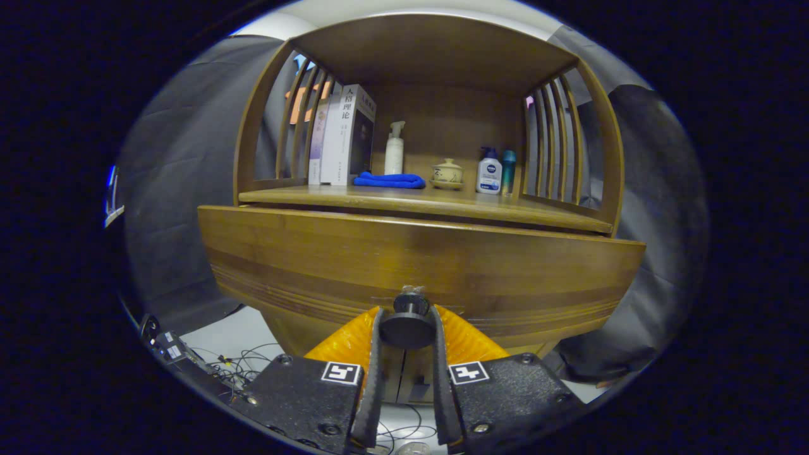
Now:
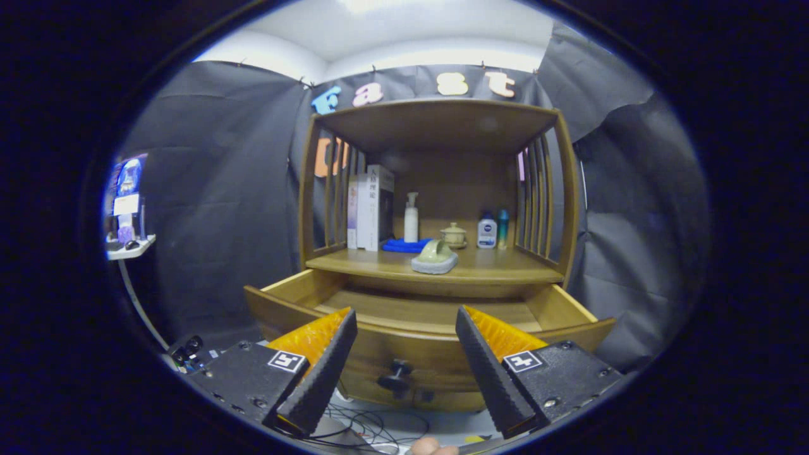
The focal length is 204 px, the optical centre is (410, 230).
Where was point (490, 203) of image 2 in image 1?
[493, 144]
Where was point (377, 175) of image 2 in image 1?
[354, 94]
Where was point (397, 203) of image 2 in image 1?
[377, 136]
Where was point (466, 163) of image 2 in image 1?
[465, 97]
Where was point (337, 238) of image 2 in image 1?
[295, 171]
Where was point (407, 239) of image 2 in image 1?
[388, 173]
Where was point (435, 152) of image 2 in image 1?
[428, 84]
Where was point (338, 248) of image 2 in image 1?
[295, 182]
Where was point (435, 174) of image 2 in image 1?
[427, 106]
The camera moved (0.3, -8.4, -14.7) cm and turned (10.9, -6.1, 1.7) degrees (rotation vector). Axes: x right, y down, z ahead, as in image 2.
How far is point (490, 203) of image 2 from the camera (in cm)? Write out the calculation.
In image 1: (493, 144)
Lens distortion: too large to triangulate
Depth by eye ≈ 63.6 cm
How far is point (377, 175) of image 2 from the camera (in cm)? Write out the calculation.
In image 1: (354, 94)
Lens distortion: too large to triangulate
Depth by eye ≈ 53.7 cm
